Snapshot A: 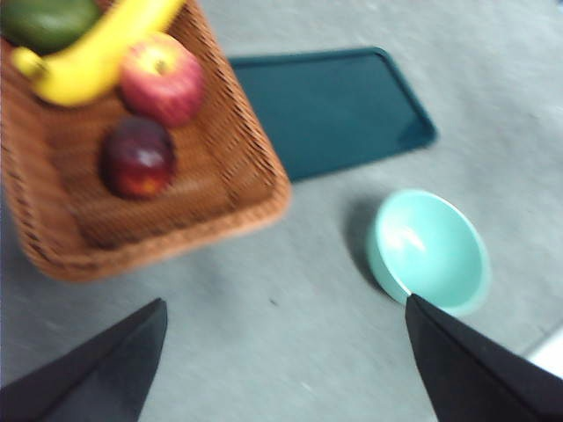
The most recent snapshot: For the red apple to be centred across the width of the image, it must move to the right.
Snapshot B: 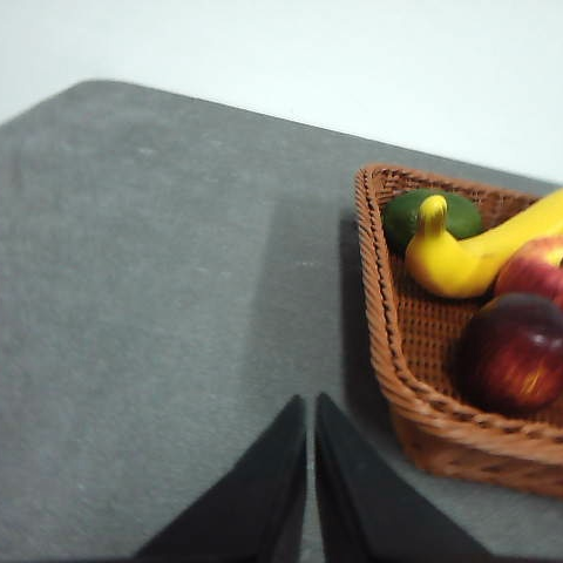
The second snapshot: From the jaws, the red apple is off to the right as seen in the photo.
